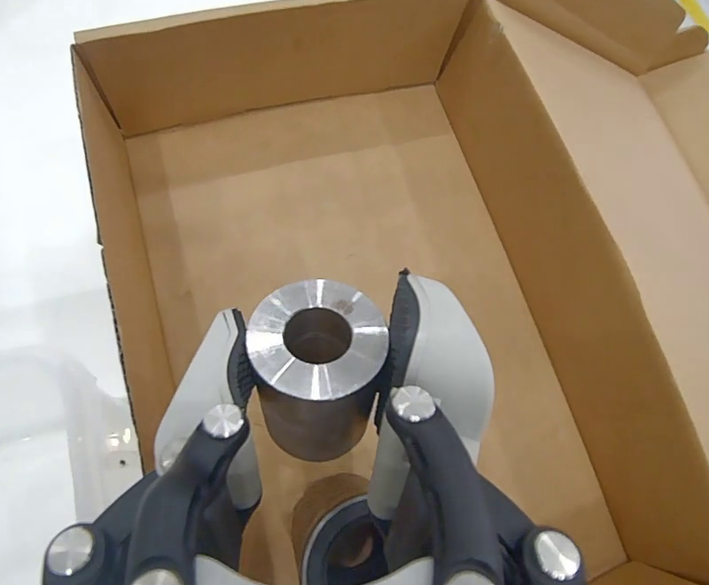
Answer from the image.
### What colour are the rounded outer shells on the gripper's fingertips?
They are light grey.

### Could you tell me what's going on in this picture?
A two-fingered gripper is holding a metal cylinder with a hole through its middle, above an open cardboard box with another ring-shaped part below.

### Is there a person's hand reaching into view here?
No, there isn't.

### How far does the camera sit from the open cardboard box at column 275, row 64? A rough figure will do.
23 cm.

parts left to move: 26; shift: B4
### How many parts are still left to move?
There are 26 parts left to move.

